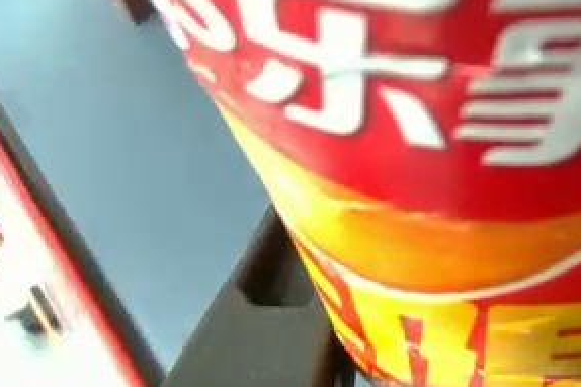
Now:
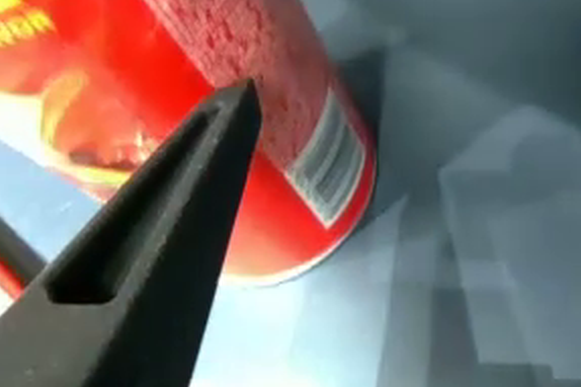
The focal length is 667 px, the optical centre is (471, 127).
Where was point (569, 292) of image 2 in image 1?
out of view
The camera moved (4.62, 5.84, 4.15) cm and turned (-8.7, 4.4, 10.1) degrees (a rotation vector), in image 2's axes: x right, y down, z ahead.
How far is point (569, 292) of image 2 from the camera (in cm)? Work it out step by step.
In image 1: out of view, so can't triangulate
Estimated depth ≈ 18.3 cm
